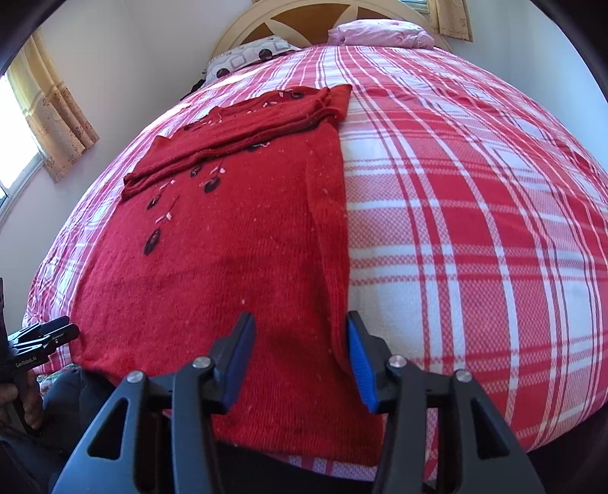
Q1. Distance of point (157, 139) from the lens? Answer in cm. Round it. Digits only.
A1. 39

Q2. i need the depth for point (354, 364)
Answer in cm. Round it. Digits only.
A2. 9

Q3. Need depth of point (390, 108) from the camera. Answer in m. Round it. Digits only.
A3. 0.26

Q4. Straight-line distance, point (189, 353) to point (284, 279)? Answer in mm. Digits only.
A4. 79

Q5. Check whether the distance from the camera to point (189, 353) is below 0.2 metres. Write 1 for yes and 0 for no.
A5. 1

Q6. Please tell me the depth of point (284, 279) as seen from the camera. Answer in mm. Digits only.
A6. 136

